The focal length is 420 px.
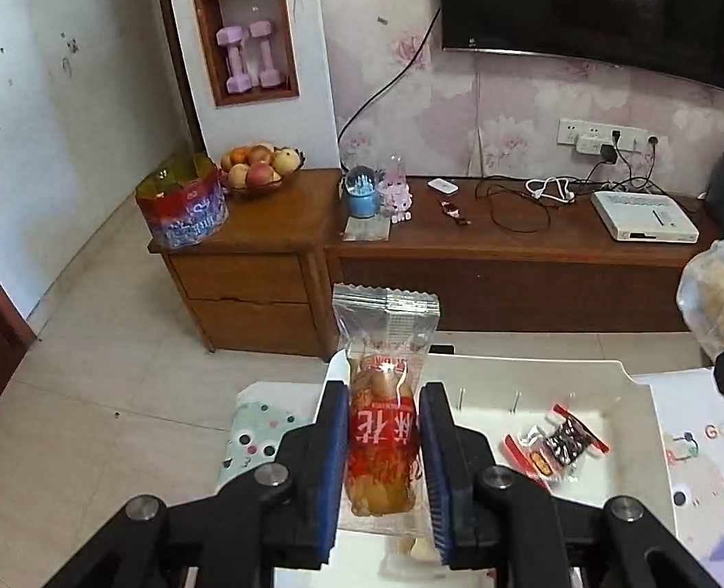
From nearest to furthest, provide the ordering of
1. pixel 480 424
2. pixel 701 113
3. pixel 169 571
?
pixel 169 571, pixel 480 424, pixel 701 113

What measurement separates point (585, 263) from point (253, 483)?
3.963 ft

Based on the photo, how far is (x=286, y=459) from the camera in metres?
0.086

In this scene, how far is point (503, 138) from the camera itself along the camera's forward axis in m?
1.270

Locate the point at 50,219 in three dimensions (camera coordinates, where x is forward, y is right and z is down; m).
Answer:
(1.671, -1.552, -0.364)

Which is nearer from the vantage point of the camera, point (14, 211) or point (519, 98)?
point (519, 98)

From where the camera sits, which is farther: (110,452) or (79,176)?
(79,176)

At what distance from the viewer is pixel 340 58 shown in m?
1.166

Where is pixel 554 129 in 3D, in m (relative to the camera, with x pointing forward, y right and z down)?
(1.210, 0.627, -0.537)

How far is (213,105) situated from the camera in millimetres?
1203

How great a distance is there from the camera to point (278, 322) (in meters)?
1.246

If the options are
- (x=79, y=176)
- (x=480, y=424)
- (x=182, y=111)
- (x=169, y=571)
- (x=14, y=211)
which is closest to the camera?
(x=169, y=571)

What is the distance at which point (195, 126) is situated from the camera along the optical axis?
2.683 meters

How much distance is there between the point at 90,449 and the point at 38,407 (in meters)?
0.394

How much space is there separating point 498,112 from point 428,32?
0.339 metres

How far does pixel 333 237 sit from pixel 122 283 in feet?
3.920

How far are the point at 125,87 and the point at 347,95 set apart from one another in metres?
1.702

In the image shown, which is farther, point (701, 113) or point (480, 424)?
point (701, 113)

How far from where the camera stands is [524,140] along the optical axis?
1258 mm

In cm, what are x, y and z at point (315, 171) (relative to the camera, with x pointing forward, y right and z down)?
(128.6, -14.8, -38.2)

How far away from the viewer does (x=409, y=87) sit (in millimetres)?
1205

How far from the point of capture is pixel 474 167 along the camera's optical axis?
1.362 meters

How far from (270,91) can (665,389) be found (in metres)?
1.247
